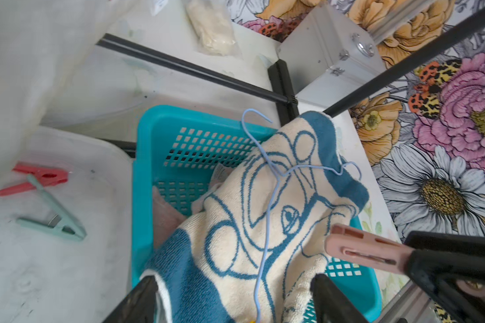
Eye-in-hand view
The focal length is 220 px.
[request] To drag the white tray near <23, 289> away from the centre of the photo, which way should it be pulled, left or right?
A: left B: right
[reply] A
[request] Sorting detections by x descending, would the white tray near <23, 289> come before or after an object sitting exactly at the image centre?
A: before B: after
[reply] B
